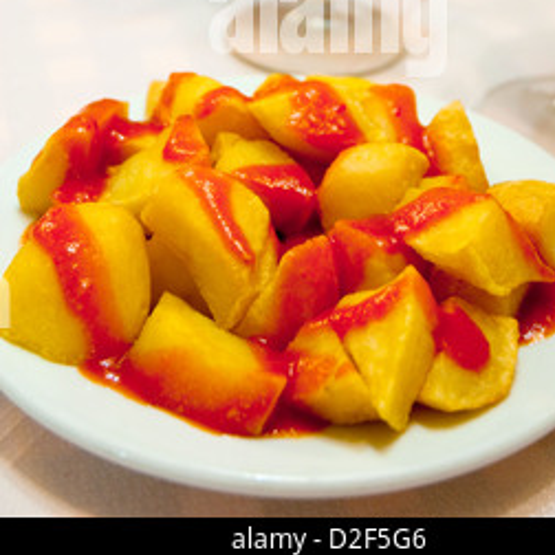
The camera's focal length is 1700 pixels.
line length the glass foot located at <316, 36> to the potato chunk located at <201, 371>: 230 millimeters
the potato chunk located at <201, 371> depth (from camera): 413 millimeters
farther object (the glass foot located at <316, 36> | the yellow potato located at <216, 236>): the glass foot
